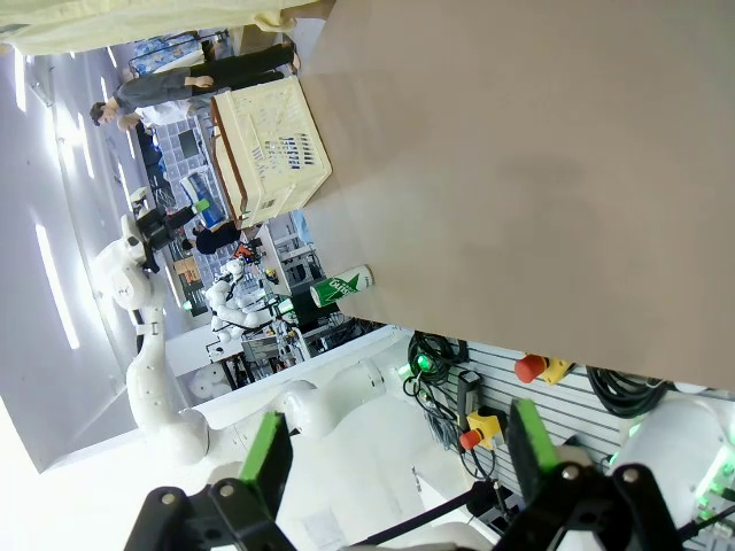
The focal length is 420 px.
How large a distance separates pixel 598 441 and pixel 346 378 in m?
0.650

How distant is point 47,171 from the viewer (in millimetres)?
2396

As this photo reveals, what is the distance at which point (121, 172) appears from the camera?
3.869m

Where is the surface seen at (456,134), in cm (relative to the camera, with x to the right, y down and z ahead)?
(9.5, -17.2, 45.2)

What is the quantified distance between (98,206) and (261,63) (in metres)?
2.106

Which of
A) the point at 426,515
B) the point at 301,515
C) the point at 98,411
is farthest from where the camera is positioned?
the point at 98,411

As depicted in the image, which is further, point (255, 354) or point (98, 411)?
point (255, 354)

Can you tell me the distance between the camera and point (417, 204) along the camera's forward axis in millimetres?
592

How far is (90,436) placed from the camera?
6.635 ft

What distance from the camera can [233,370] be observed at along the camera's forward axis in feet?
13.849

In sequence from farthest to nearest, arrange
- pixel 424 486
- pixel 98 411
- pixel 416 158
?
1. pixel 98 411
2. pixel 424 486
3. pixel 416 158

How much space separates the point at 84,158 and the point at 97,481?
3.022 meters

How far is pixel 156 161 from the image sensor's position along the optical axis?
14.304ft

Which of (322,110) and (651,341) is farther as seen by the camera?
(322,110)

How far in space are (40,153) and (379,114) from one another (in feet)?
10.280

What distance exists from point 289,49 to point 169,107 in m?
0.914

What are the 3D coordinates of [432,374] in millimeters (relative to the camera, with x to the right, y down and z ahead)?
(142, 216, 981)

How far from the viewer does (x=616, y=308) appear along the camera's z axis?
336mm

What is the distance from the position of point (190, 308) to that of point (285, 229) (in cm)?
185.0

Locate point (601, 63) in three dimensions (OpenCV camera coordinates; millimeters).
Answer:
(174, -169, 253)

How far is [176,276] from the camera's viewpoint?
4416mm

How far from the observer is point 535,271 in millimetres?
421

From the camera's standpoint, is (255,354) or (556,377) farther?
(255,354)
